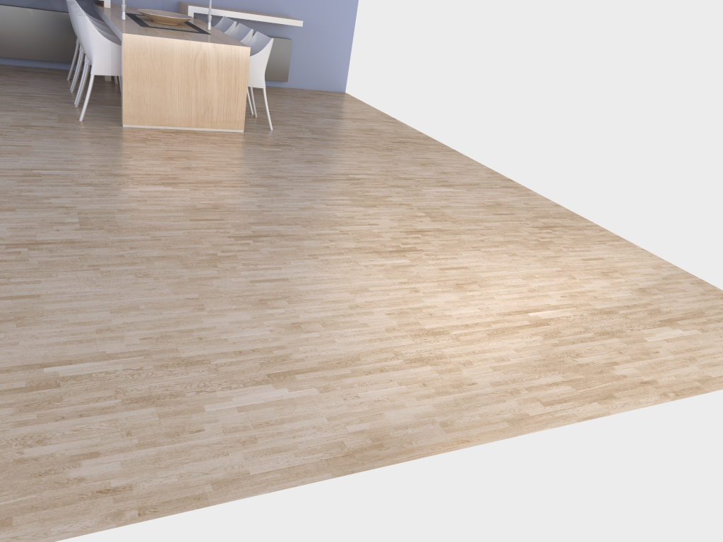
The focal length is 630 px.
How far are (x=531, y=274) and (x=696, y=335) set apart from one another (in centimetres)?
89

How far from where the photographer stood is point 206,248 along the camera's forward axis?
10.5 ft

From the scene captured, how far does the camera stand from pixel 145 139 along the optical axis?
15.9ft

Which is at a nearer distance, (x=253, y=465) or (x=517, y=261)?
(x=253, y=465)

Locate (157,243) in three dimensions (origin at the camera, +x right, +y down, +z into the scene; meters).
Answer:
(-1.03, -0.14, 3.18)

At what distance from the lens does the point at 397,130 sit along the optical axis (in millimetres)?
6592

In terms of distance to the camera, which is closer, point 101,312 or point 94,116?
point 101,312

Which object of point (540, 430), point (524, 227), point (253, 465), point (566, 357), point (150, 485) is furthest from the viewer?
point (524, 227)

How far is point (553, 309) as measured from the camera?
321cm

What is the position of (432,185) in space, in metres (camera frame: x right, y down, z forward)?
(0.56, -0.67, 4.92)

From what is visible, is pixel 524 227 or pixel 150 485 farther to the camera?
pixel 524 227

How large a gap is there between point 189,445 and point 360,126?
5034mm

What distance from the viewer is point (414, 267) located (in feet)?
11.2

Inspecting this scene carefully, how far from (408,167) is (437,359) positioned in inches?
118

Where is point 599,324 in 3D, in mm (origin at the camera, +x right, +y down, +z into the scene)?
(1189, 270, 3134)

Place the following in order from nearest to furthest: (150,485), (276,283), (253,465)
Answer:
(150,485) → (253,465) → (276,283)

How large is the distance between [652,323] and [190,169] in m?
3.07

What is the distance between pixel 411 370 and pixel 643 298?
1763mm

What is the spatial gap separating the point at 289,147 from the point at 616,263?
278 centimetres

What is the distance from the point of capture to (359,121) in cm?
671

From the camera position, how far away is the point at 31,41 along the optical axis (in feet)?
21.1

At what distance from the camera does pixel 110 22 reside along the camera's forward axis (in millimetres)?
5382

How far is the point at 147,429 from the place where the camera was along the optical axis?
1952 mm
